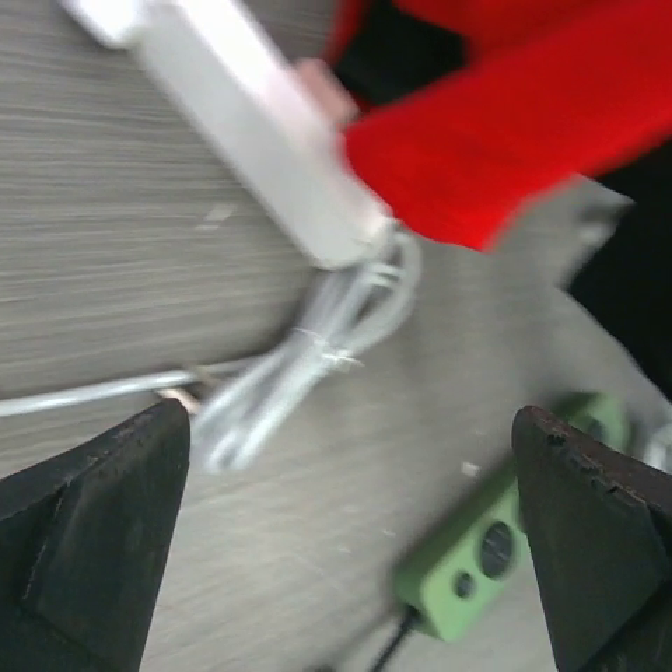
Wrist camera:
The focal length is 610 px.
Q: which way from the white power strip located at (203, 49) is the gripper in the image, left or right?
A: right
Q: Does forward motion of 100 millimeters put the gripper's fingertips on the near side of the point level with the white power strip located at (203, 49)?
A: yes
